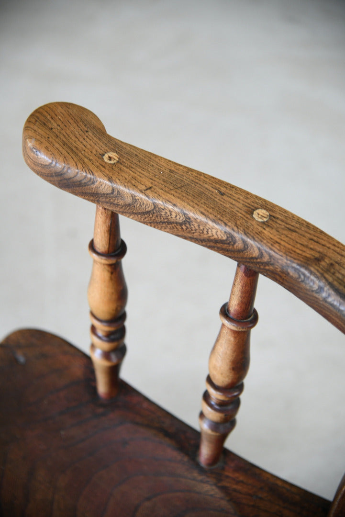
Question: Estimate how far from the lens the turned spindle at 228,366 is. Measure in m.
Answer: Around 0.902 m

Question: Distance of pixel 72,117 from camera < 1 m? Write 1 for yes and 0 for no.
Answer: 1

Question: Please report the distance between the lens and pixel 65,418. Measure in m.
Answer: Around 1.040 m

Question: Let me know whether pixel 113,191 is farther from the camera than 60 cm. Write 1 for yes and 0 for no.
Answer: 1

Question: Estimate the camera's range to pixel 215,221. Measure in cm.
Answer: Around 76.7 cm

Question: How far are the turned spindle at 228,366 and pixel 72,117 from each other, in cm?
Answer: Around 29.8 cm

